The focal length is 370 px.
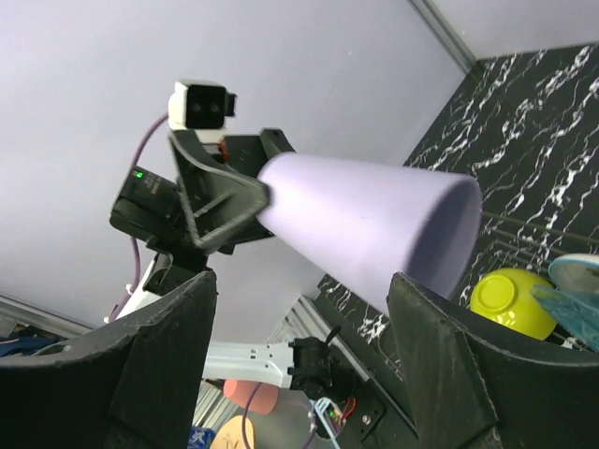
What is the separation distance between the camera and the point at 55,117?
26.13 inches

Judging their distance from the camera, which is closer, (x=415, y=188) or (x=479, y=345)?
(x=479, y=345)

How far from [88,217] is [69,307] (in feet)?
0.670

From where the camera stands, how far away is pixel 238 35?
0.722 meters

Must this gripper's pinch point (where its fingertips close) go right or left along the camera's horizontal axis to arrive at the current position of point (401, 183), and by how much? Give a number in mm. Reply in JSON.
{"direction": "right", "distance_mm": 50}

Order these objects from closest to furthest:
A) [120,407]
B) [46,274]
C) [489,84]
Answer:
1. [120,407]
2. [46,274]
3. [489,84]

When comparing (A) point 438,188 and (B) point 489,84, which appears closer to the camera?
(A) point 438,188

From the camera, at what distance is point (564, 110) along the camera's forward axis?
64.0 cm

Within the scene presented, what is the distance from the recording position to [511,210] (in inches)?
24.42

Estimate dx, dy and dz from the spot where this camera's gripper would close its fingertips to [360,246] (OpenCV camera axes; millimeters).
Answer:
(30, -11, 31)

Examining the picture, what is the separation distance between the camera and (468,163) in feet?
2.476

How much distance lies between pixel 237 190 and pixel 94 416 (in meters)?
0.202

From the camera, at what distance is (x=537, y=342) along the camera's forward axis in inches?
2.95

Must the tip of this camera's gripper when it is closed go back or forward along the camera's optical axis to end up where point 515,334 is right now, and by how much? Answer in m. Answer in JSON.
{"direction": "back", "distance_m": 0.067}

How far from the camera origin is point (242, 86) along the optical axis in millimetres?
755

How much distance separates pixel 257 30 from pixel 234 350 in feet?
2.014

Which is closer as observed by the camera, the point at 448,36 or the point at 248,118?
the point at 248,118

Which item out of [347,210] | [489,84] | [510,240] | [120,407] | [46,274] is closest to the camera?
[120,407]

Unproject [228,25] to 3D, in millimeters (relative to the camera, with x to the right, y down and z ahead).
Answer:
(-145, -397, 711)

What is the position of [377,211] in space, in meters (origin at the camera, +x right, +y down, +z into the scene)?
(0.036, -0.008, 0.177)

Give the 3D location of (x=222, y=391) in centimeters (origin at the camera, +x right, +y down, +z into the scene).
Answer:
(-22.5, 45.3, 101.4)

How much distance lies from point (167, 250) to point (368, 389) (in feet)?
1.477

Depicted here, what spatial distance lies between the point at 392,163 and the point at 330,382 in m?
0.566

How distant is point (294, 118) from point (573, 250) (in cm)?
57.2

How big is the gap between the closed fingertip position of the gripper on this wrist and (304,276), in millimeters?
805

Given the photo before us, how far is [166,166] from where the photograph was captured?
75.2cm

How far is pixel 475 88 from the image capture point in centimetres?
85.7
